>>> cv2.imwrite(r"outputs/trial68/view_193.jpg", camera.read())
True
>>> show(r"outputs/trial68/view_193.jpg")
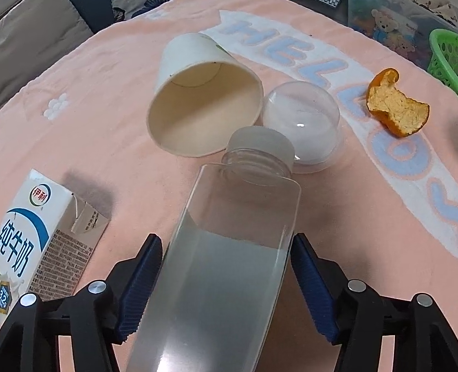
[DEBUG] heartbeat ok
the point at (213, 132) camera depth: 7.2 inches
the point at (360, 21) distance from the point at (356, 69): 27.1 inches
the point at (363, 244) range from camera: 5.2 inches
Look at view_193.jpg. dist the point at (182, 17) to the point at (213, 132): 9.4 inches
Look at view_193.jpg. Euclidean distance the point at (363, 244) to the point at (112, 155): 7.6 inches
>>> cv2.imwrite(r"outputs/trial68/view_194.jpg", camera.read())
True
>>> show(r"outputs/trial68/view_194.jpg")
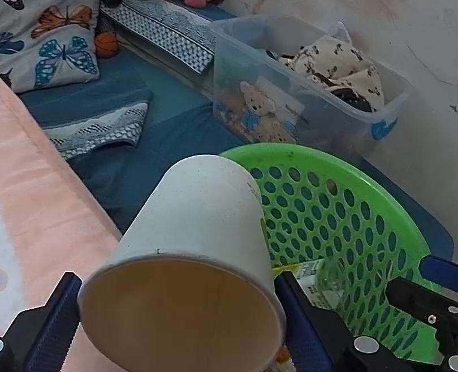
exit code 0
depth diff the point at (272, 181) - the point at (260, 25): -20.1 inches
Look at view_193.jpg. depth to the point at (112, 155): 7.4 inches
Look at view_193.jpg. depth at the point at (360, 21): 24.7 inches
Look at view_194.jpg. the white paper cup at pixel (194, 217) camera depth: 4.1 inches
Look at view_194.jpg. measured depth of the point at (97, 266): 9.0 inches
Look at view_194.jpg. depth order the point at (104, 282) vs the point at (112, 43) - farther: the point at (112, 43)
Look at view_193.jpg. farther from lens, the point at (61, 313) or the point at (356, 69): the point at (356, 69)
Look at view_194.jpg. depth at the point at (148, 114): 34.3 inches
